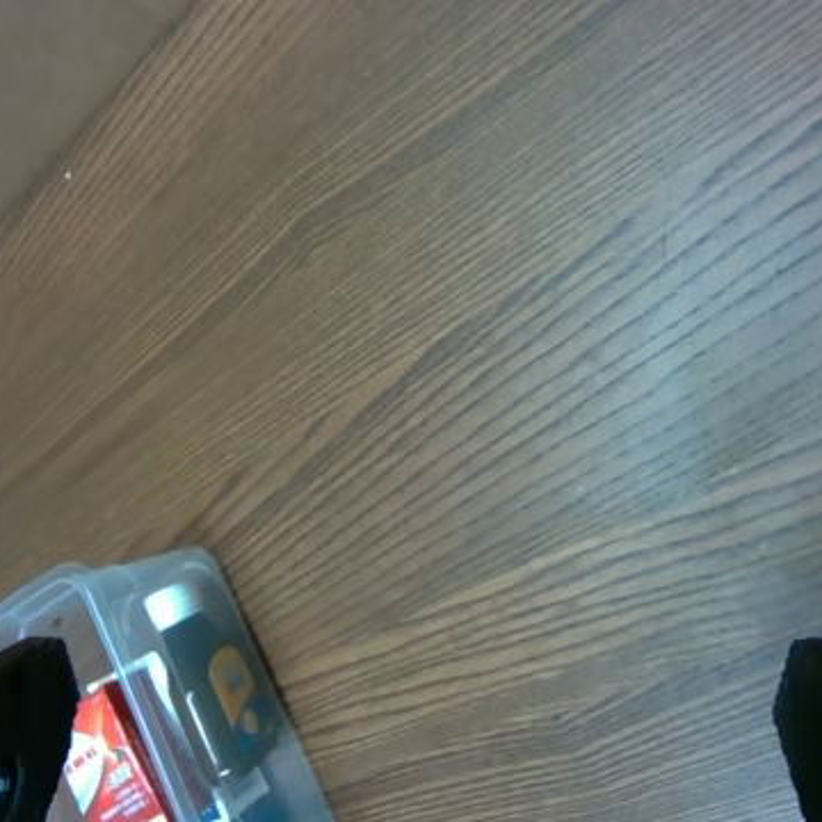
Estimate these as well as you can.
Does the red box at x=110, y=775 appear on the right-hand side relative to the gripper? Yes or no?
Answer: no
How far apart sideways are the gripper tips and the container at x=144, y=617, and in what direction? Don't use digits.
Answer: left: fifteen centimetres
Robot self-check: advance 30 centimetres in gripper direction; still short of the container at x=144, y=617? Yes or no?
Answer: no
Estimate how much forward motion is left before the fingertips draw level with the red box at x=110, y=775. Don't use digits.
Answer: twenty-two centimetres
